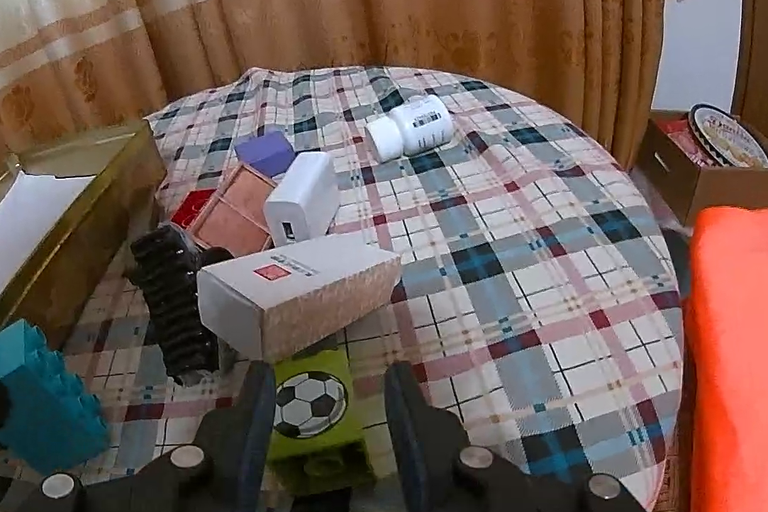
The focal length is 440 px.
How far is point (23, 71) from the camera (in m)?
0.62
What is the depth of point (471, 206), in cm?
23.4
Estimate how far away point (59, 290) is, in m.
0.22
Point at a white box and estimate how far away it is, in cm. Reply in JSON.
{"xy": [272, 302], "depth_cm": 14.1}
